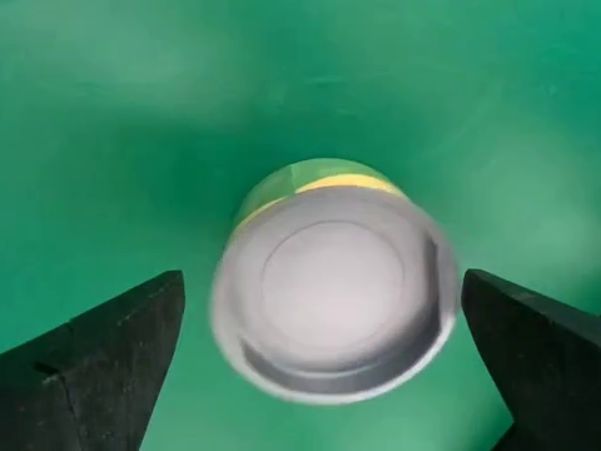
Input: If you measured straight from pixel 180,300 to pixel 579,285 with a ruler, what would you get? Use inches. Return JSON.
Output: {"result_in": 5}
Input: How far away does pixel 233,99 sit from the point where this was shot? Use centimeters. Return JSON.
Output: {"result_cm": 12}
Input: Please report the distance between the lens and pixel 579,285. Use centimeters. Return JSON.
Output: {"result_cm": 14}
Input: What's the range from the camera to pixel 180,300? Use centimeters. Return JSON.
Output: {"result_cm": 10}
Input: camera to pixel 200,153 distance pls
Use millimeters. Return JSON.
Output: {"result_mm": 126}
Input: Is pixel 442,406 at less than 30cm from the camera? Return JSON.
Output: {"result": true}
